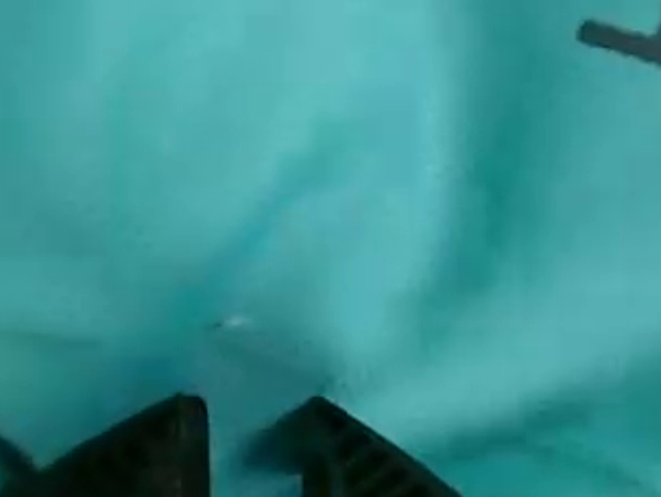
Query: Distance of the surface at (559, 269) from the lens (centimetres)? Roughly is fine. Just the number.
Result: 13
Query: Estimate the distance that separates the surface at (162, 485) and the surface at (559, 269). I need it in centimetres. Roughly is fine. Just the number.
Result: 6
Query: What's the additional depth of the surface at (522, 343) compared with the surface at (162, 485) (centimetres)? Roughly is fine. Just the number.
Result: 2
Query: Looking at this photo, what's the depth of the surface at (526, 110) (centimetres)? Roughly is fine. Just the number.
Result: 13
